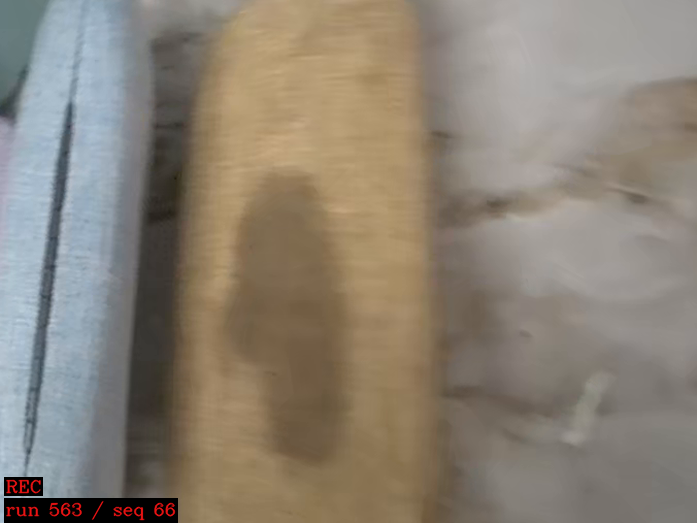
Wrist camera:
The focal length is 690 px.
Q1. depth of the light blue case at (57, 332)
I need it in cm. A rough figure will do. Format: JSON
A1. {"answer_cm": 14}

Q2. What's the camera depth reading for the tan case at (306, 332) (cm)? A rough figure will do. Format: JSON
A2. {"answer_cm": 16}

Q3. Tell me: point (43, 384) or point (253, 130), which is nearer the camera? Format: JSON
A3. {"answer": "point (43, 384)"}

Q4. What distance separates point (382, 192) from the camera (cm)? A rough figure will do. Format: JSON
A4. {"answer_cm": 17}

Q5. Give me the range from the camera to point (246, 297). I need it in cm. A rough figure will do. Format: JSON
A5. {"answer_cm": 17}

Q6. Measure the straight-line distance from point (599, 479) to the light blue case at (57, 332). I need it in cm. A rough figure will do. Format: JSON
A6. {"answer_cm": 13}

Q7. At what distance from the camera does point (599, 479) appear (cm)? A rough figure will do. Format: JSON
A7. {"answer_cm": 19}

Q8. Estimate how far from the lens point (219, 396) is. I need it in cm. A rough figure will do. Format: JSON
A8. {"answer_cm": 16}

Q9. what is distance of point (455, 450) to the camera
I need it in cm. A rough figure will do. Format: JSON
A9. {"answer_cm": 19}

